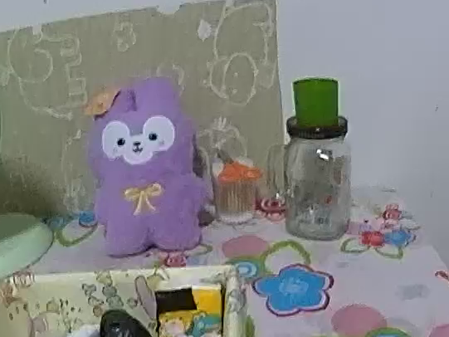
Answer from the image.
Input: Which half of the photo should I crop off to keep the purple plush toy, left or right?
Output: Right
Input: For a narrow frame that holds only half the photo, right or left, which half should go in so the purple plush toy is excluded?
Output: Right
